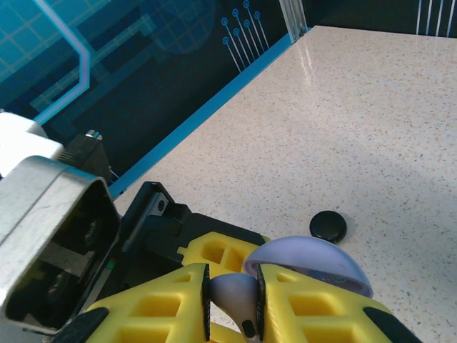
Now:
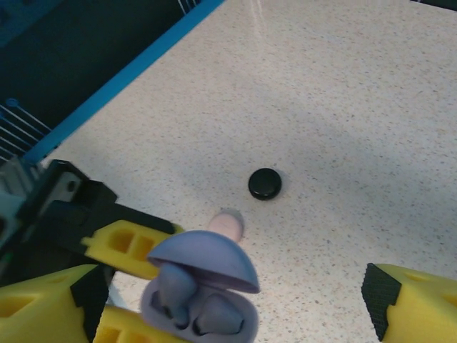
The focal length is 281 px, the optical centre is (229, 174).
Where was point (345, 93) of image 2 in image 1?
[409, 133]
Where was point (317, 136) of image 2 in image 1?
[382, 178]
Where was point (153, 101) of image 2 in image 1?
[211, 148]
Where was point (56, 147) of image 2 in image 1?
[122, 192]
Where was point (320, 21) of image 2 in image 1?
[374, 67]
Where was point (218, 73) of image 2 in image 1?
[273, 121]
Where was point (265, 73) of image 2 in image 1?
[320, 118]
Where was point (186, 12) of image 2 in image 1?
[241, 70]
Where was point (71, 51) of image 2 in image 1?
[141, 107]
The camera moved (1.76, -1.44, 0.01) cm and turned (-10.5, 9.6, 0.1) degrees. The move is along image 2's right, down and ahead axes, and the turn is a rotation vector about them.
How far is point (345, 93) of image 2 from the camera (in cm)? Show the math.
Same point in image 1: (409, 133)
Lens distortion: small
With the camera's turn undone = (409, 133) rotated by (10.5, -9.6, -0.1) degrees = (354, 84)
Shift in x = 354 − 345 = 9 px, too small to triangulate
Depth by eye ≈ 45.2 cm
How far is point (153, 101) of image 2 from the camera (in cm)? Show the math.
Same point in image 1: (211, 148)
Lens distortion: small
With the camera's turn undone = (211, 148) rotated by (10.5, -9.6, -0.1) degrees = (161, 93)
Shift in x = 161 − 153 = 8 px, too small to triangulate
Depth by eye ≈ 57.4 cm
